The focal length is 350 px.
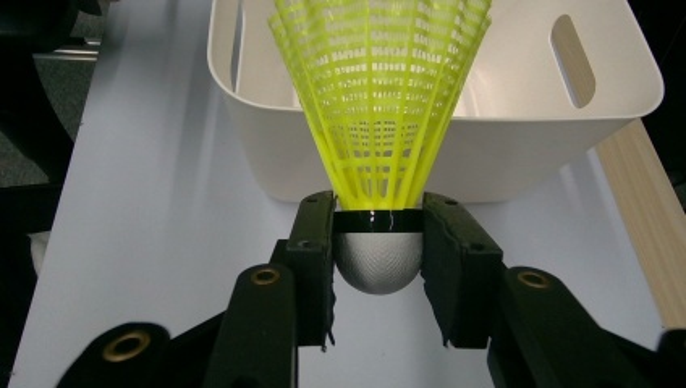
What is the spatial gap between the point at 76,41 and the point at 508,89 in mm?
1314

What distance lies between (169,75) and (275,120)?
236 millimetres

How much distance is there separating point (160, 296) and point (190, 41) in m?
0.26

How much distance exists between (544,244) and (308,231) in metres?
0.31

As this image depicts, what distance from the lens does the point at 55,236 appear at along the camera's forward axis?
0.914 feet

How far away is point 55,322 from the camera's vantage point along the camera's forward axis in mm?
255

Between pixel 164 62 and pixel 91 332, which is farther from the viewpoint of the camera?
pixel 164 62

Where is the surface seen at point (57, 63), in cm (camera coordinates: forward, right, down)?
(110.0, -89.8, -41.0)

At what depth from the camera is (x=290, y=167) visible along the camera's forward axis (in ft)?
0.78

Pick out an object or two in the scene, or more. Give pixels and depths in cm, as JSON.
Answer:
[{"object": "pale wooden strip", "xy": [646, 225], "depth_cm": 36.0}, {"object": "neon-yellow plastic shuttlecock", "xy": [381, 104], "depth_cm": 7.6}]

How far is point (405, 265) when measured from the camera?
0.09m

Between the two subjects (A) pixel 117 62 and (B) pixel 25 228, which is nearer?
(A) pixel 117 62

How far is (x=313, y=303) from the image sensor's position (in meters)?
0.07

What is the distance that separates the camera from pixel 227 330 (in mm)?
55

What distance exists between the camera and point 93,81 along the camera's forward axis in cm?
33.6

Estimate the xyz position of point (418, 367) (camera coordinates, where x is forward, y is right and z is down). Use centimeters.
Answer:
(26.8, 5.8, 13.3)

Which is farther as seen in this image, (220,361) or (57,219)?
(57,219)

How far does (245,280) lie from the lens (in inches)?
2.66
